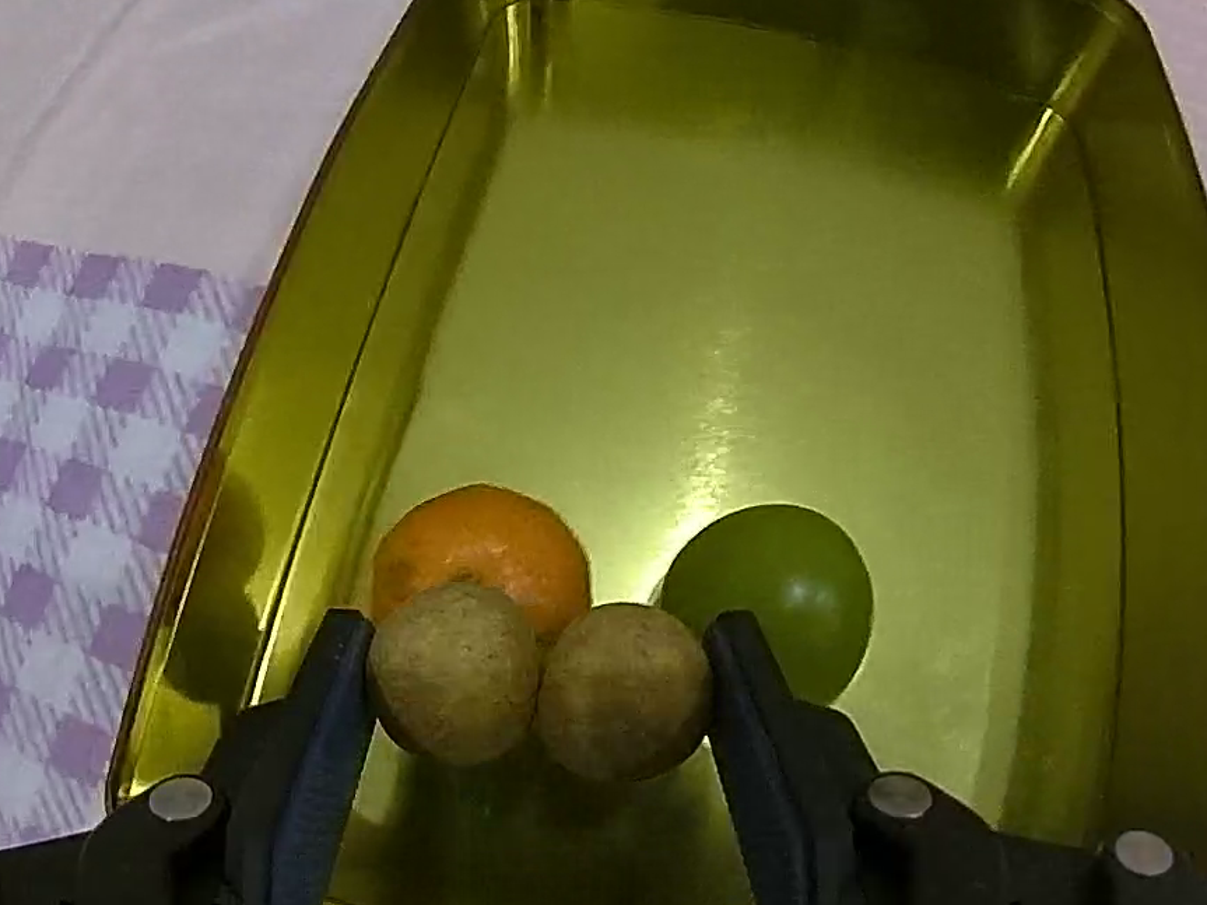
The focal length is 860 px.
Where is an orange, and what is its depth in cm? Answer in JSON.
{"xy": [504, 539], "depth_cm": 13.9}
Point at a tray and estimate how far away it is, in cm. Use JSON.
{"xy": [705, 197], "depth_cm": 20.0}
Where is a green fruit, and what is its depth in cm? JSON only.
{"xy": [783, 564], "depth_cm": 13.0}
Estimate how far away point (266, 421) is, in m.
0.141
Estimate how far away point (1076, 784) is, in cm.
14.0
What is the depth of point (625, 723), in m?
0.103
